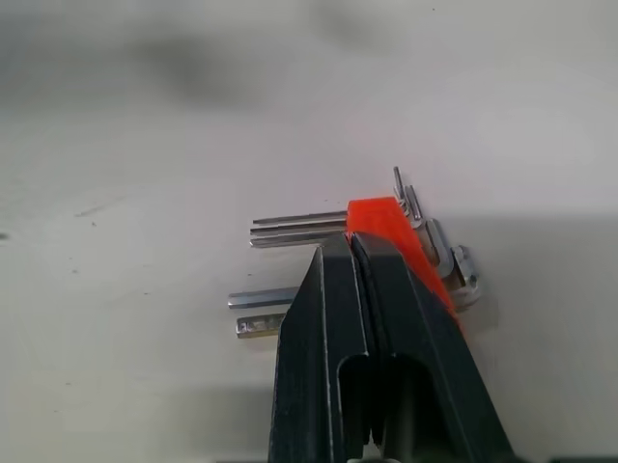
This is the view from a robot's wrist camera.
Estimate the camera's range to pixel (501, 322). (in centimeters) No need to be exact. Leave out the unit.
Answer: 10
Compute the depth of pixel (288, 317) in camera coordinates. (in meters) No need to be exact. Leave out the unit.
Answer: 0.07
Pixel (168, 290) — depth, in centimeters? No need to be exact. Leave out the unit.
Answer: 10
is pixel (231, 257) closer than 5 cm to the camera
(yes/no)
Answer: no
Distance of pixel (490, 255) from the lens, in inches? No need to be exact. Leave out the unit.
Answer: 4
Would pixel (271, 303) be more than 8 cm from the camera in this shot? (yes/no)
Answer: yes
